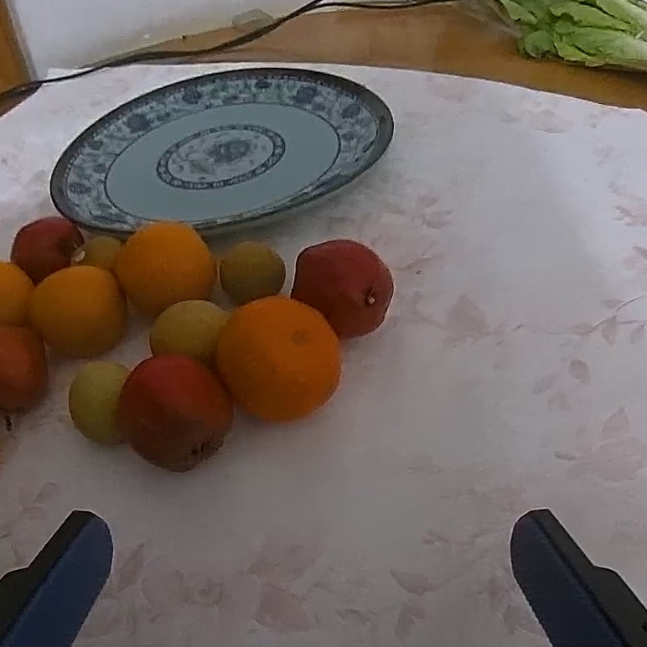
Suppose the wrist-camera picture is spun 180 degrees. Of the bagged lettuce at [589, 21] or the red apple at [343, 277], which ends up closer to the image's bottom?
The bagged lettuce.
Someone faces the lens and wants the bagged lettuce at [589, 21]. Starting from the orange at [277, 357], which way should they reach, their left or right?
Left.
Panning a tight window horizontally from the orange at [277, 357] toward the bagged lettuce at [589, 21]: is that a pan to the left or right?
Right.
If the camera may only move in a straight line, which of the red apple at [343, 277] or the bagged lettuce at [589, 21] is the shorter trip to bump?
The red apple.
Suppose someone stood far beyond both objects, looking straight back toward the camera. Which would be nearer to them, the red apple at [343, 277] or the bagged lettuce at [589, 21]?
The bagged lettuce.
